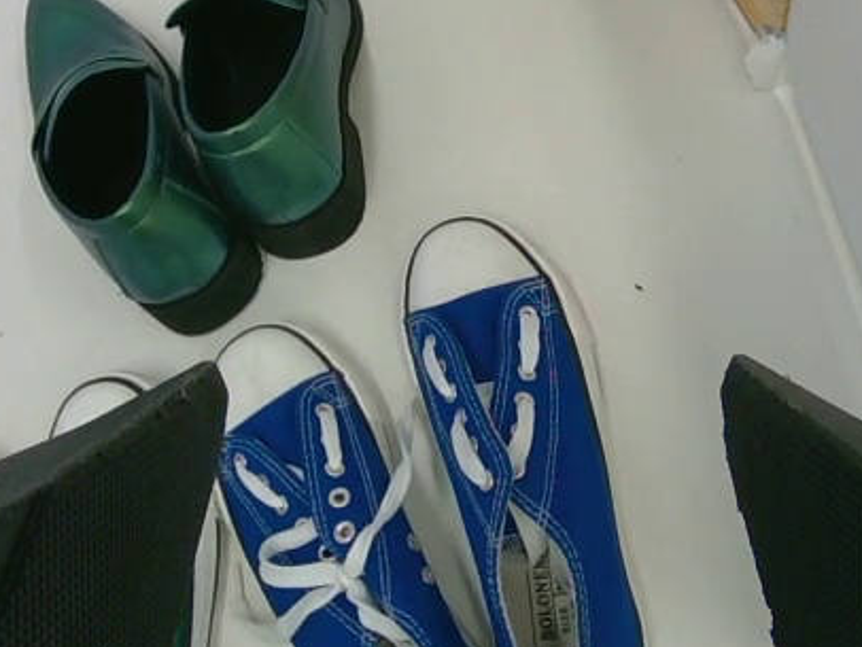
Seen from the camera, does reaching the shoe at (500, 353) from its left put the hand between the blue canvas sneaker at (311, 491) and the shoe?
Yes
In image pixels, stepping by dx = x of the shoe minus x of the blue canvas sneaker moves you which way, right or left?
Right
